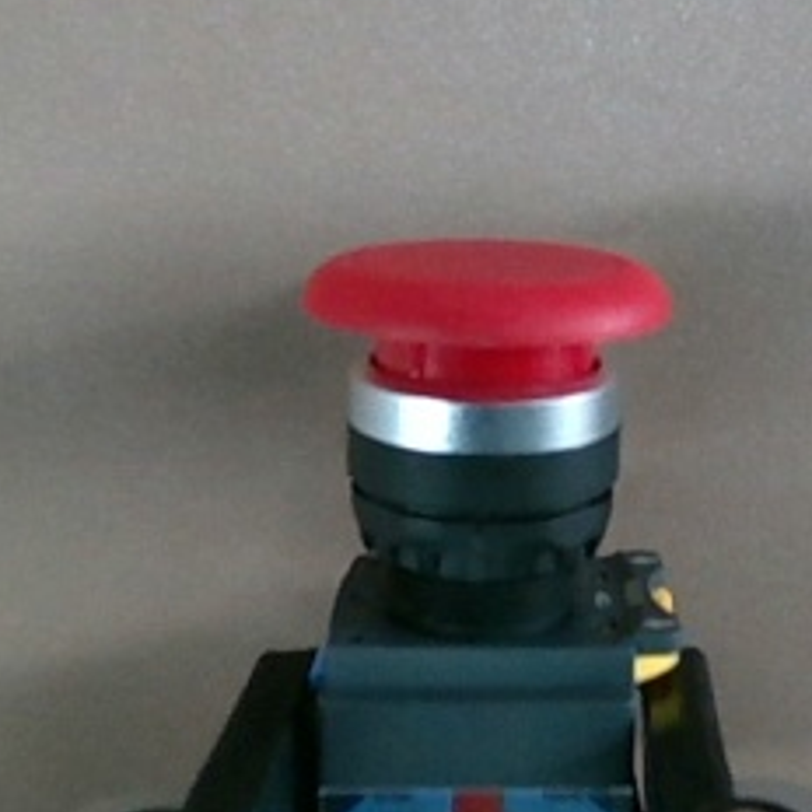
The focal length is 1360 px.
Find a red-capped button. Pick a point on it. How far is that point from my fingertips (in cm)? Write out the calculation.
Where the fingertips would meet: at (478, 722), depth ≈ 16.4 cm
Red-capped button: at (470, 320), depth ≈ 13.2 cm
Forward = object depth − fingertip depth = 13.2 − 16.4 = -3.2 cm
Right of the fingertips ≈ 0.1 cm
Down from the fingertips ≈ -5.1 cm
Distance = √(forward² + right² + down²) = √((-3.2)² + 0.1² + (-5.1)²) = 6.0 cm
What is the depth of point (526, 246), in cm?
15.6
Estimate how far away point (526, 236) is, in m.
0.18
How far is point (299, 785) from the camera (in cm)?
14.3
